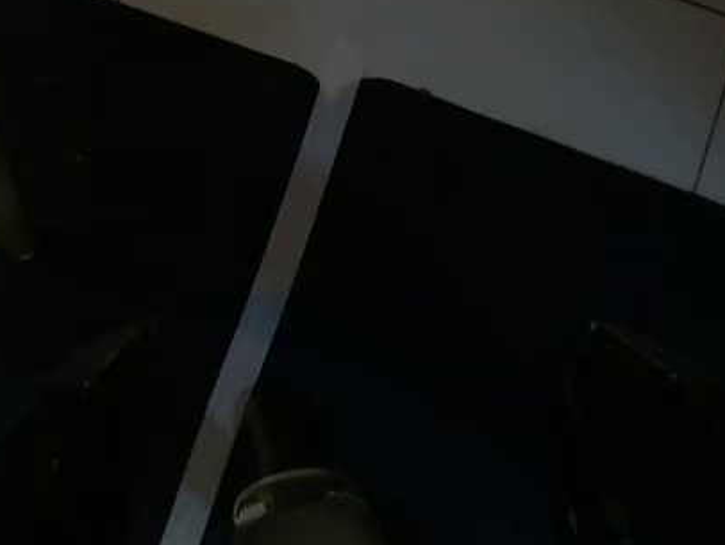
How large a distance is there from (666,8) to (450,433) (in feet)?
1.28

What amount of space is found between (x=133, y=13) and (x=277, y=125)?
0.459 feet

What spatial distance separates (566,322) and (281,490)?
1.021ft

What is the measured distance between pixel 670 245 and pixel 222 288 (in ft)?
1.17

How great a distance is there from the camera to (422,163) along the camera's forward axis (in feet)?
1.83

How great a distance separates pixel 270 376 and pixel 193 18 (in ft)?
0.92

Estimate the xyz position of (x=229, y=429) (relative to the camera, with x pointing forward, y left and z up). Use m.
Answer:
(0.531, 0.099, -0.117)

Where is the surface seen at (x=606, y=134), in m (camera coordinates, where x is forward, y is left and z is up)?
(0.584, -0.194, 0.110)

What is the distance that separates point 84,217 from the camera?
0.52 metres

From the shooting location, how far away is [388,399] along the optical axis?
54.7 centimetres

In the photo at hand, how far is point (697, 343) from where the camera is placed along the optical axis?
23.02 inches

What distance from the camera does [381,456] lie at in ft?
1.79

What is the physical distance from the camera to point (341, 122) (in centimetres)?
55.1

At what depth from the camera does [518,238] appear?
566mm

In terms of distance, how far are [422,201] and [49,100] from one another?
29.1cm

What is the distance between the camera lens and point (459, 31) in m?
0.57

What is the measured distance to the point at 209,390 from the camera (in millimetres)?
529

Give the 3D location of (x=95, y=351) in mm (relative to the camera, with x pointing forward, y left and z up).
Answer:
(91, 35, -10)
